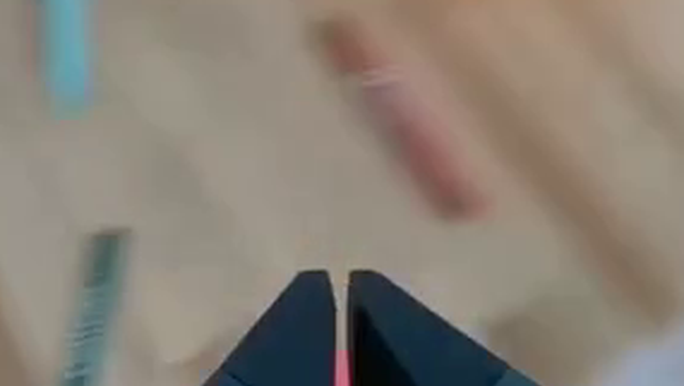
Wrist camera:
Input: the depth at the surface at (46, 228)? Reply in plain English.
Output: The camera is 11.0 in from the surface at (46, 228).
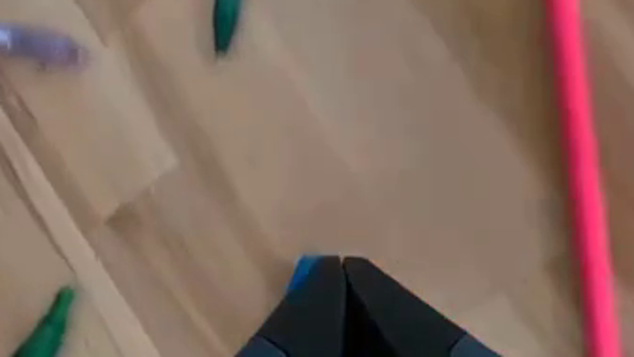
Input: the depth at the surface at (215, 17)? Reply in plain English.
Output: The camera is 7.4 in from the surface at (215, 17).
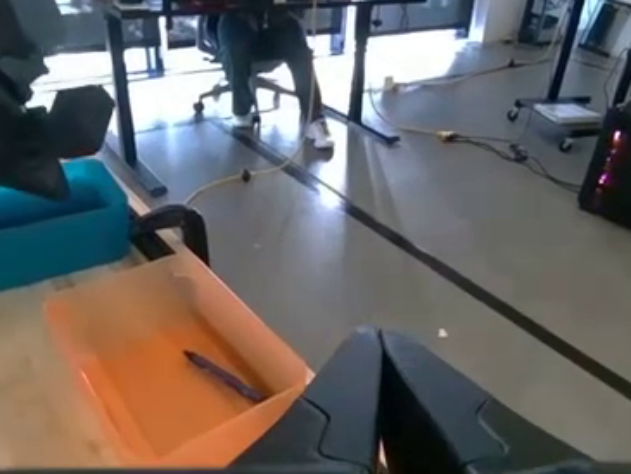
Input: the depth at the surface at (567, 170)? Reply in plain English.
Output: The camera is 119.2 in from the surface at (567, 170).
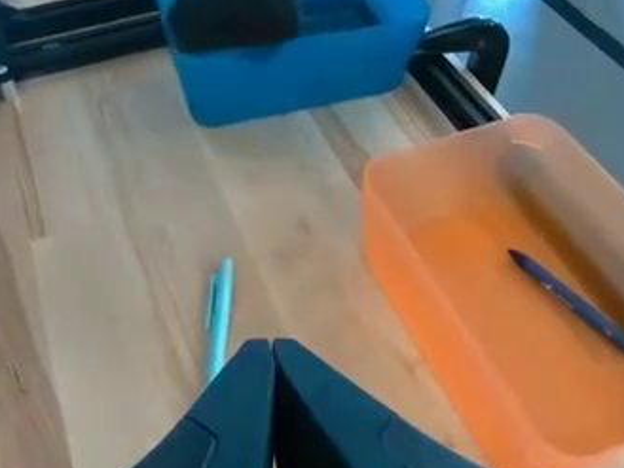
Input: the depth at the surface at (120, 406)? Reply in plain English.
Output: The camera is 12.8 in from the surface at (120, 406).
